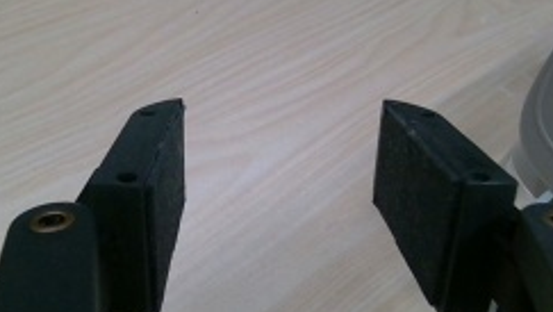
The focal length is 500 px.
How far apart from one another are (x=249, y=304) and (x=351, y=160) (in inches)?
4.13

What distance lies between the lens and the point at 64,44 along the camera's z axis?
1.028 ft

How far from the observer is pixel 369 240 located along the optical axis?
259 millimetres

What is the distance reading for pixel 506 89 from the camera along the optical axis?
0.346 m

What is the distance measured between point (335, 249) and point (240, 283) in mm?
52

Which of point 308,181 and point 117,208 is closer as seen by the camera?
point 117,208

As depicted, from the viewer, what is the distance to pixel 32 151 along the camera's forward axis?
0.856ft

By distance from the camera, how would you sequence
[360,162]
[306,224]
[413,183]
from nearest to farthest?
1. [413,183]
2. [306,224]
3. [360,162]

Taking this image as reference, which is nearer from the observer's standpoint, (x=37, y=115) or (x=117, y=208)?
(x=117, y=208)

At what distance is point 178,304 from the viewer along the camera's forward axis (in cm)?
22.4

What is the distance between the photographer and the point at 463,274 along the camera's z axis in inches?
3.35

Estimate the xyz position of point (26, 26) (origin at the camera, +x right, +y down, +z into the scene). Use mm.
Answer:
(-167, -86, 318)

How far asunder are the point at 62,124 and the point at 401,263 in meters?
0.199

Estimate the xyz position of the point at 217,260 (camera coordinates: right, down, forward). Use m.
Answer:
(-0.029, 0.051, 0.239)

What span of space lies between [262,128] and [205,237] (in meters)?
0.079

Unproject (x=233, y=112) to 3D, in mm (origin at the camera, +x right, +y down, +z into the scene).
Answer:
(-27, -26, 298)

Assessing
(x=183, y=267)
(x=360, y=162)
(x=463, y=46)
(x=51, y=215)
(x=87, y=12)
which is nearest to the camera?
(x=51, y=215)

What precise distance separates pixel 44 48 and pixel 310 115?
6.91 inches

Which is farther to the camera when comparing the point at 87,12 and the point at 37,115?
the point at 87,12

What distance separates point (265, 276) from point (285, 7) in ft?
0.700

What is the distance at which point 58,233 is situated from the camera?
7.0 cm

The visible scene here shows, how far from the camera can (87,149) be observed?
267 millimetres

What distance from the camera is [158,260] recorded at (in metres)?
0.085
